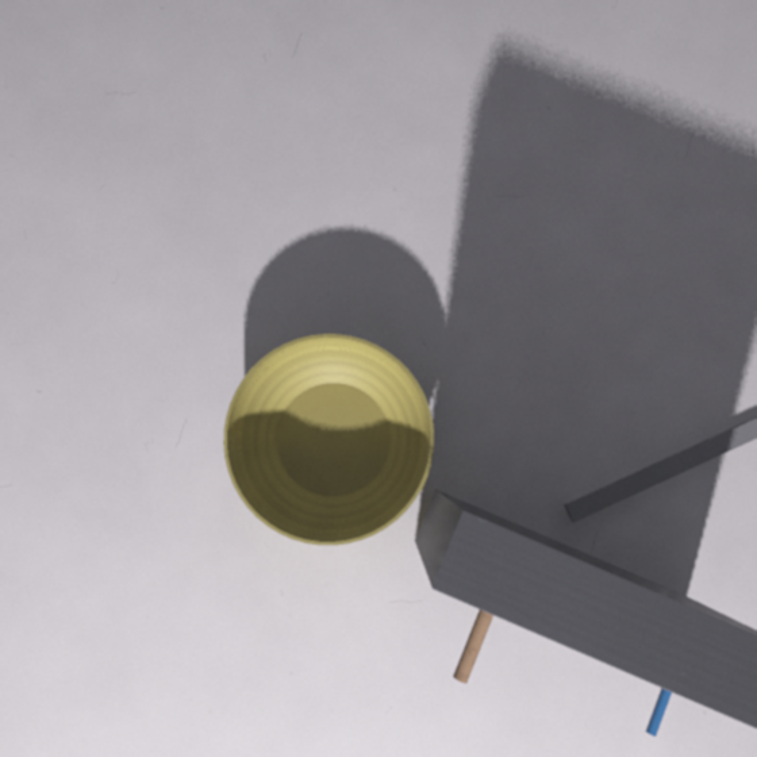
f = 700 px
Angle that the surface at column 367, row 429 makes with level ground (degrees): 0°
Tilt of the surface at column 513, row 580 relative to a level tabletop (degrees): 0°
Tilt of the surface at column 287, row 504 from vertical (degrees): 43°
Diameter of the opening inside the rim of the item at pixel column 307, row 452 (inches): 4 inches
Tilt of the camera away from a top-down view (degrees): 6°
